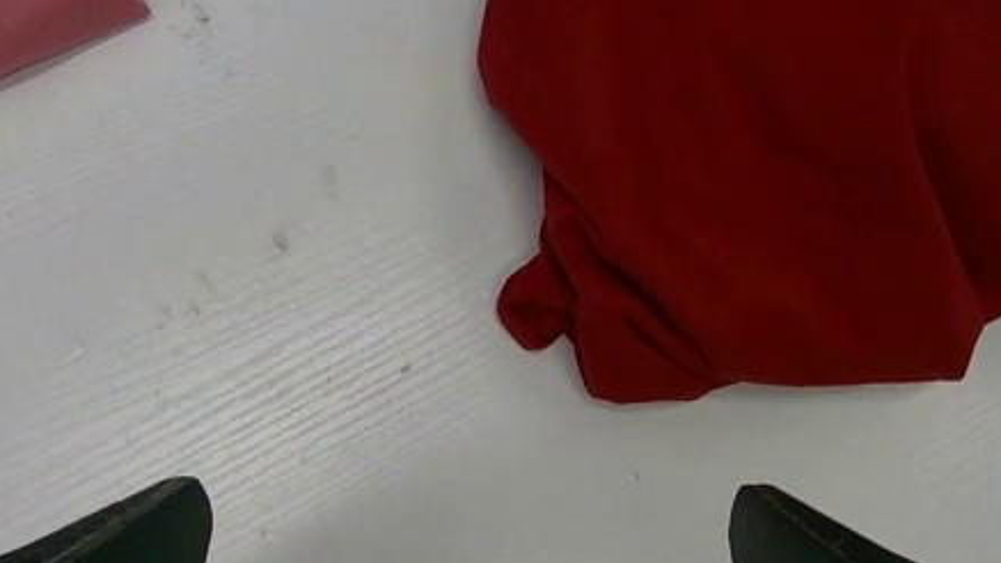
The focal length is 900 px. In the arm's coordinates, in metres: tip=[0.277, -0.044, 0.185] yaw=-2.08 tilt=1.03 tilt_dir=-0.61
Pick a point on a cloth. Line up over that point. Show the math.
Cloth: at (839, 99)
Going straight down, the gripper lands at: (406, 511)
Gap right in the image ≈ 0.131 m
Gap up in the image ≈ 0.132 m
Image right, in the arm's axes = (cos(yaw), sin(yaw)) = (cos(-2.08), sin(-2.08)) = (-0.487, -0.873)
Image up, in the arm's axes = (-sin(yaw), cos(yaw)) = (0.873, -0.487)
Move = gap right × image right + gap up × image up = 0.131 × (-0.487, -0.873) + 0.132 × (0.873, -0.487) = (0.051, -0.179) m
New position = tip + move = (0.277, -0.044) + (0.051, -0.179) = (0.328, -0.223) m
Distance to move = √(0.051² + (-0.179)²) = 0.186 m
Lined up already (within 0.02 m)? 0.186 ≥ 0.02, so no
